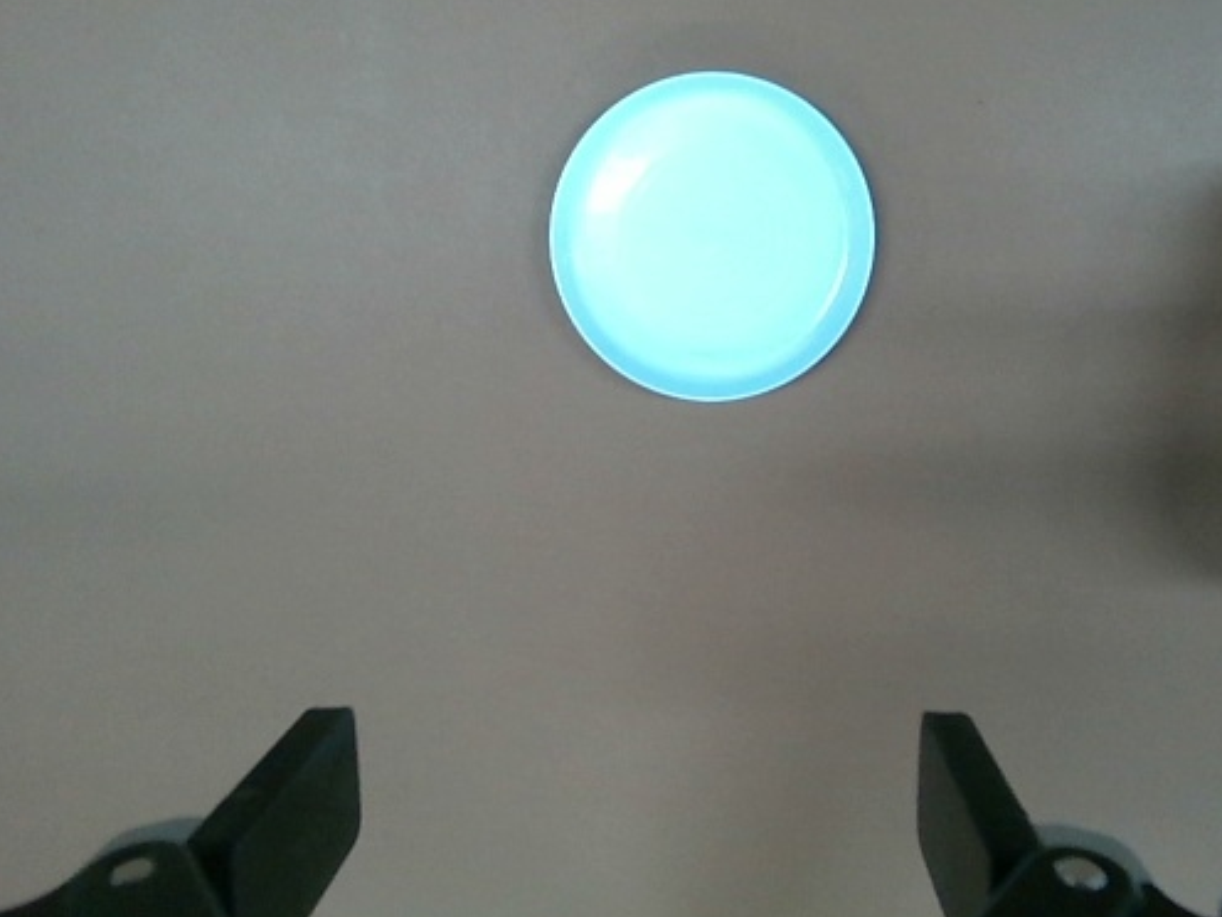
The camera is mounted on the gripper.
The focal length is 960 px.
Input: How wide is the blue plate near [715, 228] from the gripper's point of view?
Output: I'd say 18.6cm.
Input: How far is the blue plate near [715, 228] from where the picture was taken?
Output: It's roughly 55.4cm from the lens.
